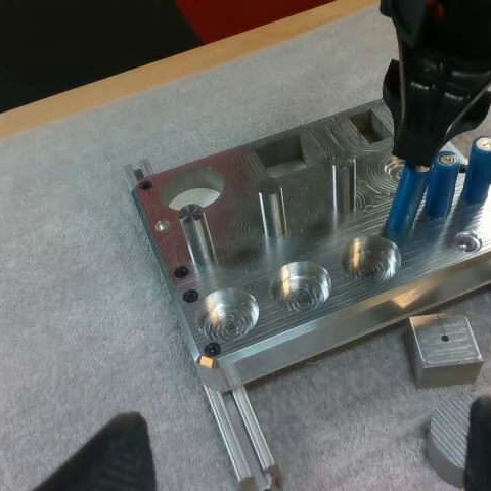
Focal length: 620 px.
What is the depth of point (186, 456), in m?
0.403
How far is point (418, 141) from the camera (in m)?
0.322
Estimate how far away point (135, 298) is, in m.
0.488
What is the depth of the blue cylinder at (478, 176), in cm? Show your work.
Actual size ≈ 4.8 cm
Edges: (472, 202), (488, 137)
Apparent size = sqrt((488 - 472)^2 + (202 - 137)^2) = 67 px
Distance from the camera = focal length * actual size / apparent size = 620 * 4.8 / 67 = 44.4 cm
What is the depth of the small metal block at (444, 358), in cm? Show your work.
Actual size ≈ 4.6 cm
Edges: (440, 314), (447, 385)
Apparent size = sqrt((447 - 440)^2 + (385 - 314)^2) = 71 px
Distance from the camera = focal length * actual size / apparent size = 620 * 4.6 / 71 = 40.2 cm
